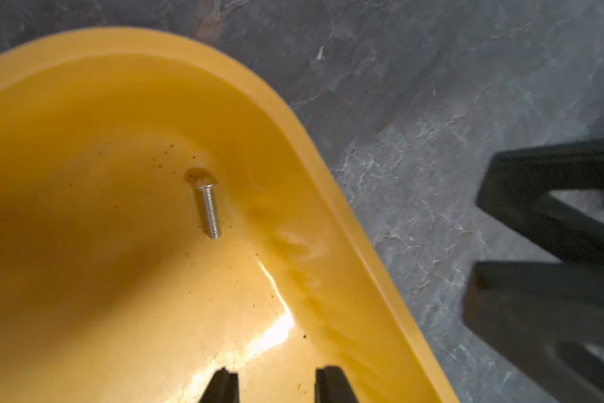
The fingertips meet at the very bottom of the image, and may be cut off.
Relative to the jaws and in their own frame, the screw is 26 mm left, 20 mm up and 75 mm forward.
